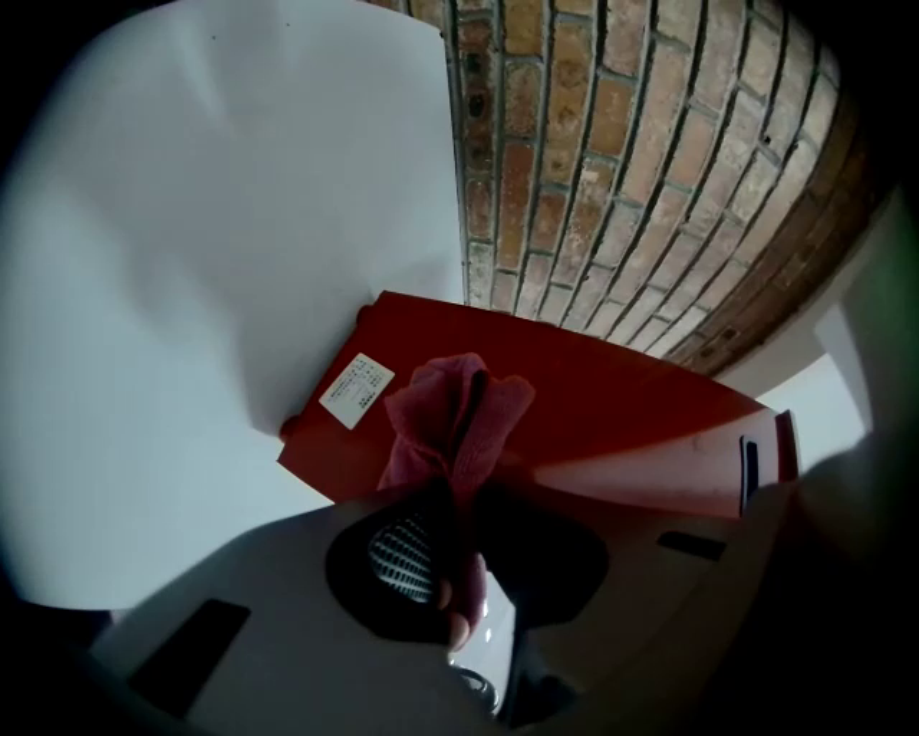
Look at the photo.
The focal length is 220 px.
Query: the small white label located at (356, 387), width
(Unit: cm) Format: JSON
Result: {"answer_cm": 5.0}
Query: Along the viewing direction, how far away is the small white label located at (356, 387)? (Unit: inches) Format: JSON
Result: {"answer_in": 5.9}
